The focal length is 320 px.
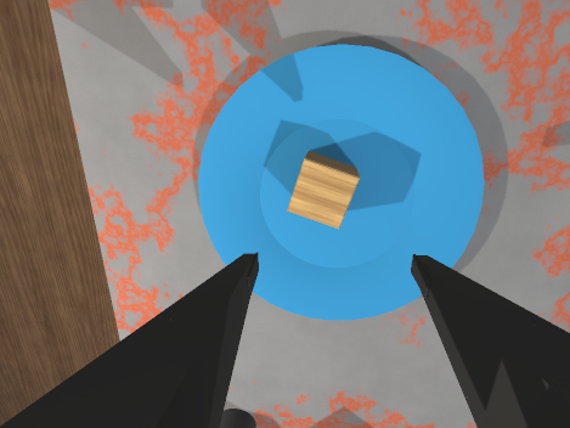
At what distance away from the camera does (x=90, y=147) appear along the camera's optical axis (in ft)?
0.845

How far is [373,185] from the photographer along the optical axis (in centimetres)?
23.0

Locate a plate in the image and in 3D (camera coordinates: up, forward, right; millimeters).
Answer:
(365, 133), at (56, 219, 56)

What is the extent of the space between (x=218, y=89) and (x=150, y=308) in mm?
205

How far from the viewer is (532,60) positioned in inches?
7.64

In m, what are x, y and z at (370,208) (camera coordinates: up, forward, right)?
(0.003, 0.236, 0.065)

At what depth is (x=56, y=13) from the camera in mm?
230

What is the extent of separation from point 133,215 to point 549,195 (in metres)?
0.323

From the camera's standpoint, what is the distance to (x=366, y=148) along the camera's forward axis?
22.3 centimetres

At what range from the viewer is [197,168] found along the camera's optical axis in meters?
0.250

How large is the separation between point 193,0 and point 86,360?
1.512 metres

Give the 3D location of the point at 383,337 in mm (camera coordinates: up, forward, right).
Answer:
(-112, 275, 89)

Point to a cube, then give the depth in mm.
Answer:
(323, 190), 199 mm

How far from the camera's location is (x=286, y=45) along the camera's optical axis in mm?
214

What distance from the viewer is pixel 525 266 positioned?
0.774 ft

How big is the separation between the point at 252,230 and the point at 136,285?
0.128 metres
